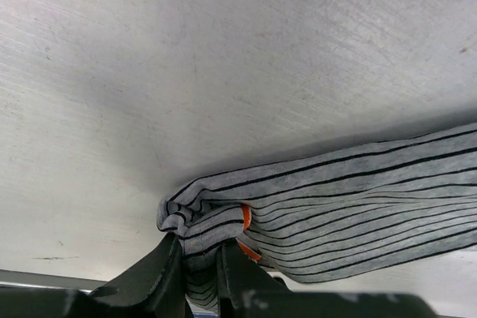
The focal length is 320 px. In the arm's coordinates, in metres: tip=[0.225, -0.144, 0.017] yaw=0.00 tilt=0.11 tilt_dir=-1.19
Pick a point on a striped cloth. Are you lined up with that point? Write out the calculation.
Striped cloth: pixel (344, 213)
Going straight down, the gripper lands at: (205, 227)
Offset right in the image ≈ 0.064 m
Offset up in the image ≈ 0.005 m
Image right, in the arm's axes = (cos(yaw), sin(yaw)) = (cos(0.00), sin(0.00)) = (1.000, 0.000)
Image up, in the arm's axes = (-sin(yaw), cos(yaw)) = (0.000, 1.000)
Move = offset right × image right + offset up × image up = 0.064 × (1.000, 0.000) + 0.005 × (0.000, 1.000) = (0.064, 0.005) m
Target = tip + move = (0.225, -0.144) + (0.064, 0.005) = (0.289, -0.139) m
Length of the move = √(0.064² + 0.005²) = 0.064 m
Lined up (within 0.02 m)? 0.064 ≥ 0.02, so no
